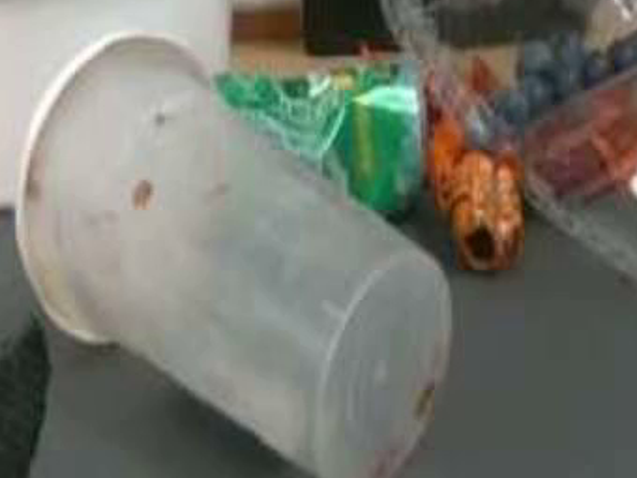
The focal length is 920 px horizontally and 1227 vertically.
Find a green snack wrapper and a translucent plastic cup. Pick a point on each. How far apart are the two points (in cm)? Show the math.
Green snack wrapper: pixel (355, 124), depth ≈ 41.3 cm
Translucent plastic cup: pixel (178, 240), depth ≈ 27.4 cm
Gap across the image ≈ 6.7 cm
Depth gap = 41.3 - 27.4 = 13.9 cm
Straight-line distance = sqrt(gap across the image^2 + depth gap^2) = sqrt(6.7^2 + 13.9^2) = 15.4 cm
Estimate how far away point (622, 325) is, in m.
0.345
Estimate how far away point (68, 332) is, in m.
0.332
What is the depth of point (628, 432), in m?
0.291
